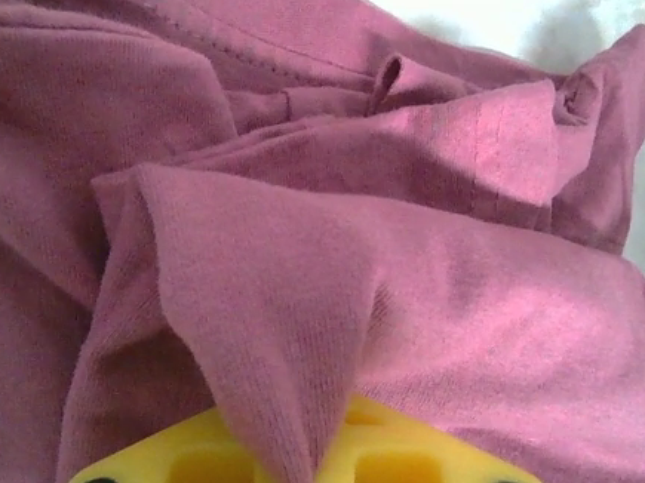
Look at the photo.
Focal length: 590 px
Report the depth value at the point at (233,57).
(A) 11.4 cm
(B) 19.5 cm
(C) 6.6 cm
A
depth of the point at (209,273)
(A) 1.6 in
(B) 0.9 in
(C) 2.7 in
C
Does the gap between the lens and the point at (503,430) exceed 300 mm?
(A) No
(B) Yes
A
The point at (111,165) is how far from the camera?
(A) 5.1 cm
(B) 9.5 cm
B
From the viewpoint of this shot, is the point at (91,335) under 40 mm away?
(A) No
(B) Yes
A
